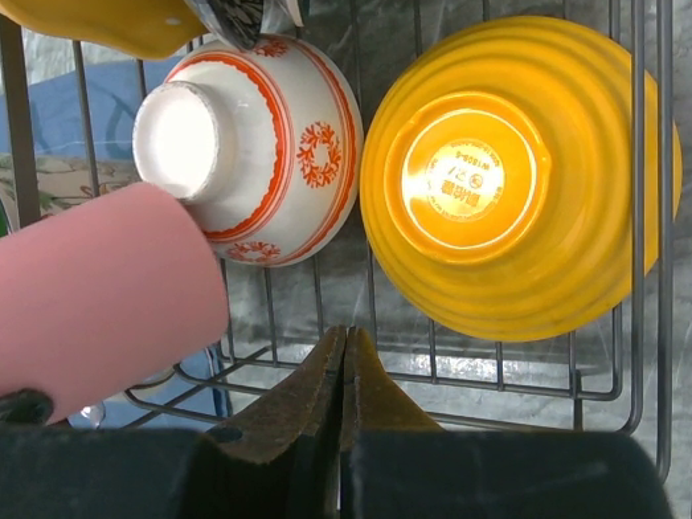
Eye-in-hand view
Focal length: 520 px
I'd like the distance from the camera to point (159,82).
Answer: About 324 mm
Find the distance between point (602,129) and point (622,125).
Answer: About 8 mm
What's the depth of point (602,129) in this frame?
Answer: About 161 mm
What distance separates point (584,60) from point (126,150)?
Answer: About 284 mm
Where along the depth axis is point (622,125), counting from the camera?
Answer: About 163 mm
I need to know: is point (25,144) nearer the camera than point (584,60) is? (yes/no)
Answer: No
